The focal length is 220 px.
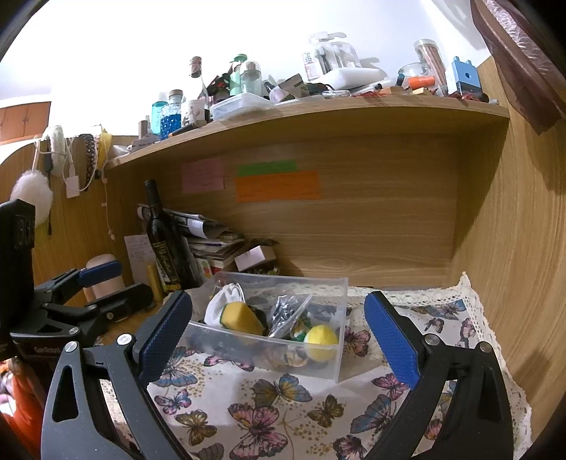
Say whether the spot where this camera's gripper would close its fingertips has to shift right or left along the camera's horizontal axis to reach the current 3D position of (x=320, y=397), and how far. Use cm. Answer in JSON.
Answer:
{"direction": "right", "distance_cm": 5.1}

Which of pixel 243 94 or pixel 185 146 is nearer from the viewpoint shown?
pixel 243 94

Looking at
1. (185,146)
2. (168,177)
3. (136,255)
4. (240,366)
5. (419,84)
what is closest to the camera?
(419,84)

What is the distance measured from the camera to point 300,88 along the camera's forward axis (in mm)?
214

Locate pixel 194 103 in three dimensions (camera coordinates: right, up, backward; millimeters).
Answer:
(-141, 220, -300)

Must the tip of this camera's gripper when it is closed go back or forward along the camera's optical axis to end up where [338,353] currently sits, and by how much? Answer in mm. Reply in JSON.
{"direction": "forward", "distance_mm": 84}

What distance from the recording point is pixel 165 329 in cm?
7.6

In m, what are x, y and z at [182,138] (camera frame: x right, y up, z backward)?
(-0.145, 0.146, -0.285)

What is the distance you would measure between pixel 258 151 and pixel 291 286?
30.3 centimetres

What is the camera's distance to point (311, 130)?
322mm

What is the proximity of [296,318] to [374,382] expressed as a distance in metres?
0.142

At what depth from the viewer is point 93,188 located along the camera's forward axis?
0.361 meters

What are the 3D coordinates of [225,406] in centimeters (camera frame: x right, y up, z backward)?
(-6.5, -21.5, -20.5)

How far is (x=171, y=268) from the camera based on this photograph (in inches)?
16.38

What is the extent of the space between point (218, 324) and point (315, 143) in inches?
15.17

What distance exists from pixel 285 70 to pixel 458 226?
518 millimetres

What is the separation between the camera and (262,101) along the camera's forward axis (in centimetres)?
23.3

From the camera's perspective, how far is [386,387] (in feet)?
0.667

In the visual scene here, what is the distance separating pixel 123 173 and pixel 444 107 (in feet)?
2.117

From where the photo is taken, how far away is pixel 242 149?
0.482 m

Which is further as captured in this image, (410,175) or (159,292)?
(159,292)

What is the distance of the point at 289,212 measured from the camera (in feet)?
1.617

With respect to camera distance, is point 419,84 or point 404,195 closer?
point 419,84

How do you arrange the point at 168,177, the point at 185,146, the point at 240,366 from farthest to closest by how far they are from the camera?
the point at 168,177
the point at 185,146
the point at 240,366

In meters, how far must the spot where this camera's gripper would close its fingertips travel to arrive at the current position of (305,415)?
0.186

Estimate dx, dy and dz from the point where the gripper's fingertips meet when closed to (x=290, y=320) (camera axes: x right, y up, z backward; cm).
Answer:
(1.4, -6.6, -11.9)

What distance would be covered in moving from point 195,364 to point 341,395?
217mm
